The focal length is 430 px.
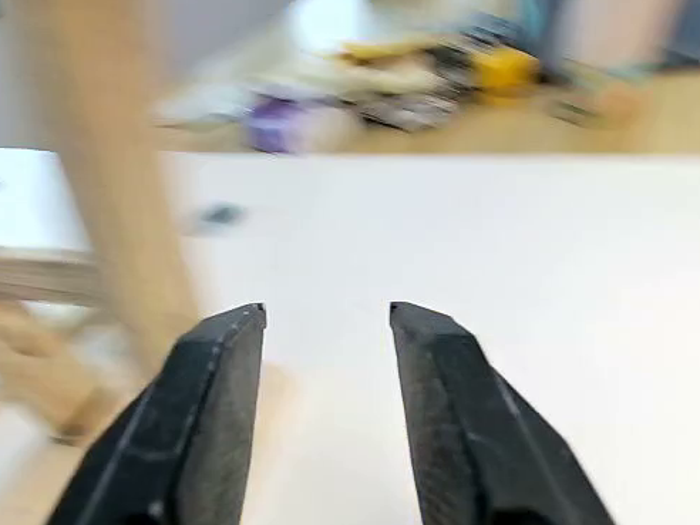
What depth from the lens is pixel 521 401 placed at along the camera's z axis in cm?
6.4

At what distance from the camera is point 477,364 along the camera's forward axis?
6.9 centimetres

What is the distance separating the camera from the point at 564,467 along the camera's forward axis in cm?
5.9

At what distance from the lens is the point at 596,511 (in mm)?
56
